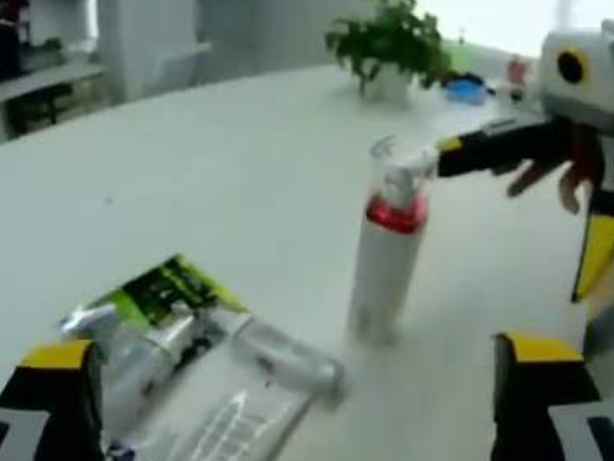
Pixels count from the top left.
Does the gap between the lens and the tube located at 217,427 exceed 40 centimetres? No.
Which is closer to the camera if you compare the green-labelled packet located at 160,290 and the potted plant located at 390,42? green-labelled packet
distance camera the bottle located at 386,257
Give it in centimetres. 22.5
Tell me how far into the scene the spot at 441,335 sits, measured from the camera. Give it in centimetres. 28.8
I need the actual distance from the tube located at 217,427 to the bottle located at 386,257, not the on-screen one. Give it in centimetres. 16.0
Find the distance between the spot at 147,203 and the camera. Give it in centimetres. 45.7
